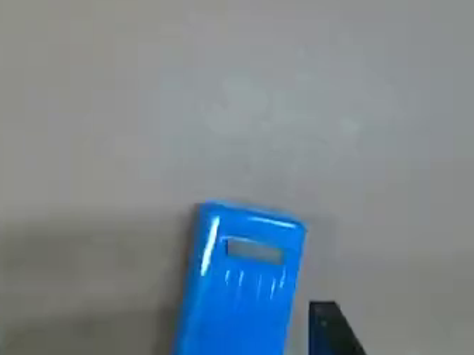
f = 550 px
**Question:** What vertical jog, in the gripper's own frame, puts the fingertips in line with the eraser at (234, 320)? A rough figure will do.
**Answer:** The gripper should go 6 centimeters down.

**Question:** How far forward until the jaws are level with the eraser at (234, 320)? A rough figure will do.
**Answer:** Roughly 11 centimeters ahead of the tips.

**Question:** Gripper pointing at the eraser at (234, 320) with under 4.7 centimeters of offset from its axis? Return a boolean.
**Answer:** false

